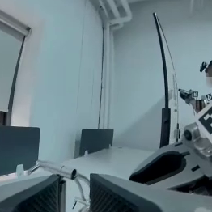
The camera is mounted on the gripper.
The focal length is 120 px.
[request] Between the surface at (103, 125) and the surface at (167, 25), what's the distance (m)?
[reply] approx 1.981 meters
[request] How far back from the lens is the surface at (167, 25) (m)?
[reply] Roughly 1.866 meters from the viewpoint.
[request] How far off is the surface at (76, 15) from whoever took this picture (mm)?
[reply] It's about 1173 millimeters away.
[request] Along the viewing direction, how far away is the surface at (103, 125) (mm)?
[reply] It's roughly 1597 millimeters from the lens.
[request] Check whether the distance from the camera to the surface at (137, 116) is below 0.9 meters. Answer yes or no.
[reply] no
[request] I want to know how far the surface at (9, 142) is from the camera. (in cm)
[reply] That's 42.6 centimeters.
